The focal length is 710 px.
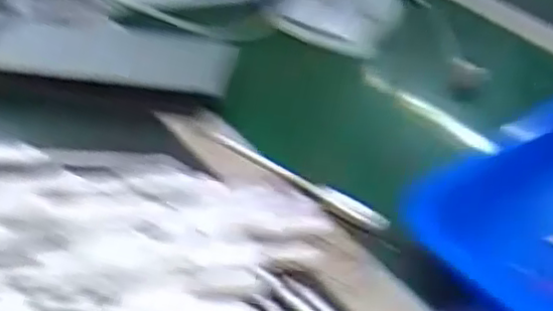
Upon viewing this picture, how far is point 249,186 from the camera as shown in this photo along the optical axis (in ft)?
1.60

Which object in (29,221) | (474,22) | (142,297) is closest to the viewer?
(142,297)

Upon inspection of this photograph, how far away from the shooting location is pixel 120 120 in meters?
0.56

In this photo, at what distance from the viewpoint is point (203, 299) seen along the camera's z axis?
0.41 meters

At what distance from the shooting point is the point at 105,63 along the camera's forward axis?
2.250 ft

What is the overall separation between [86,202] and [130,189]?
31 mm

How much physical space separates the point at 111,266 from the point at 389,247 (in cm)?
18.2

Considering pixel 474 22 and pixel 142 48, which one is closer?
pixel 142 48

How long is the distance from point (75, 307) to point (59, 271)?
0.097ft

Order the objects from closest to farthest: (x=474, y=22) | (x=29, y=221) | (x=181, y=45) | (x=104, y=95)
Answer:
(x=29, y=221), (x=104, y=95), (x=181, y=45), (x=474, y=22)

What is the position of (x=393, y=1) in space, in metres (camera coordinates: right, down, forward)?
(0.128, -0.168, 0.775)

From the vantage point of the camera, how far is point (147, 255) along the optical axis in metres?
0.43

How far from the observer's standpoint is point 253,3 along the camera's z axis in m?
0.74

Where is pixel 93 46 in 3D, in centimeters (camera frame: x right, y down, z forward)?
(-17.3, -10.2, 67.6)

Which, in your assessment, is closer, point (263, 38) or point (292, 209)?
point (292, 209)

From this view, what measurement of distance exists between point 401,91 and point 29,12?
370 millimetres

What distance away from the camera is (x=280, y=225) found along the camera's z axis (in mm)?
453

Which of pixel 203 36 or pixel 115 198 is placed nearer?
pixel 115 198

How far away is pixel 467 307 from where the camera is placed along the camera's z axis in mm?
426

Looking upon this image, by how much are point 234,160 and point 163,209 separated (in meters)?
0.10

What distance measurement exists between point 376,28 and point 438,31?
0.09 m

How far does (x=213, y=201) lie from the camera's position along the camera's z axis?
465 mm

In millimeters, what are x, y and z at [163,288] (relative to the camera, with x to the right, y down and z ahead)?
(-66, 78, 415)
